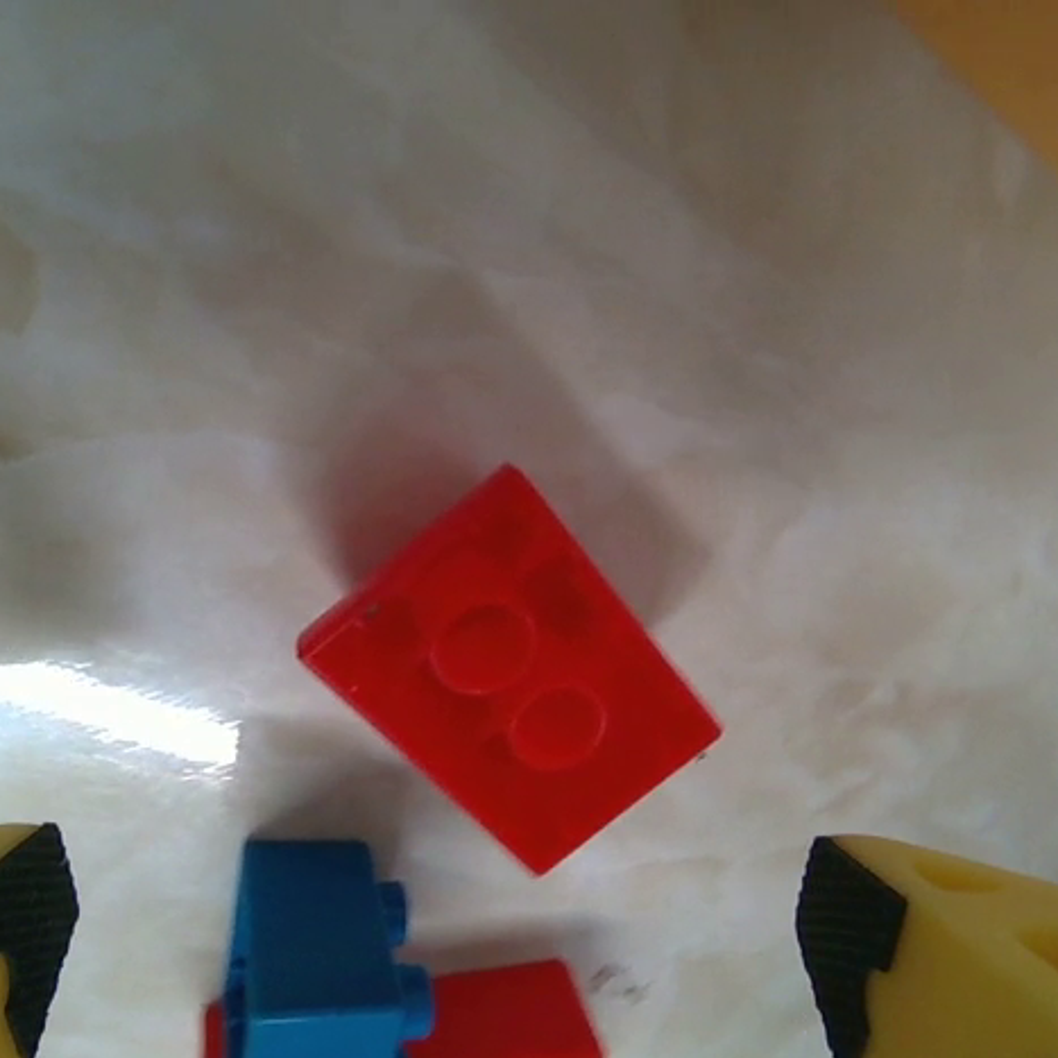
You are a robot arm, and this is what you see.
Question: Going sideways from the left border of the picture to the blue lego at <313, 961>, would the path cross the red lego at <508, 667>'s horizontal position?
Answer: no

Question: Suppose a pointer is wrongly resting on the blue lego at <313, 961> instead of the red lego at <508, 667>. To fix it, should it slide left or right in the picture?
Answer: right

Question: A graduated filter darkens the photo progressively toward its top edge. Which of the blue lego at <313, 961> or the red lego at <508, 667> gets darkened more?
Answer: the red lego

